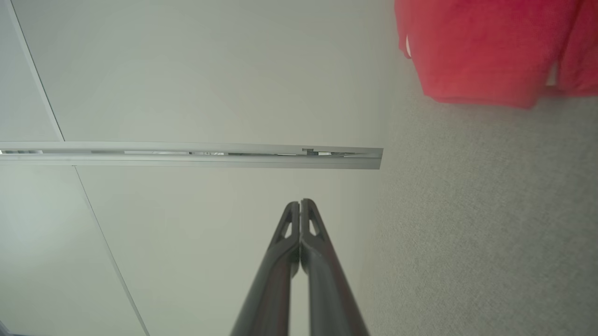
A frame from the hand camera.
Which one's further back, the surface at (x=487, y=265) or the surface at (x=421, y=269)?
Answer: the surface at (x=421, y=269)
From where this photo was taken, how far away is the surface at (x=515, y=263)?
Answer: around 5.6 inches
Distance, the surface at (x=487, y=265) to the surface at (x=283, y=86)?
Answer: around 18.9 inches
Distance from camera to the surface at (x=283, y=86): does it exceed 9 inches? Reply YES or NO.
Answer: YES
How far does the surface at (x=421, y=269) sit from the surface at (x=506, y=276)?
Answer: around 4.4 inches
